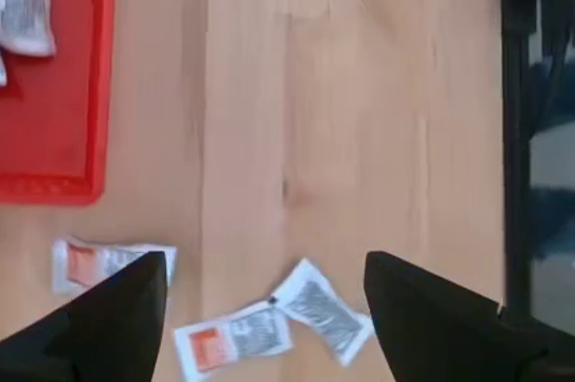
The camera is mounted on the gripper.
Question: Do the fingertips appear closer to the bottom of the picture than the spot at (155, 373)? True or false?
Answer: False.

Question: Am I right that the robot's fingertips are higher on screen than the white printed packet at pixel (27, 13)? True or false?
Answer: False.

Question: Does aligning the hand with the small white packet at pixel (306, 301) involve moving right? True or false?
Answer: True.

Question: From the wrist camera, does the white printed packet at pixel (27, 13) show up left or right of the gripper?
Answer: left

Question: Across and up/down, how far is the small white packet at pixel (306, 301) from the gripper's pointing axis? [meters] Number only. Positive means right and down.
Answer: (0.034, 0.090)

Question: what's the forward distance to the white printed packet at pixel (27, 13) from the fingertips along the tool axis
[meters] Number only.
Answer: 0.143

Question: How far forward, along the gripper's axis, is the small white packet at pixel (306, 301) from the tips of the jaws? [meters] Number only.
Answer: 0.128

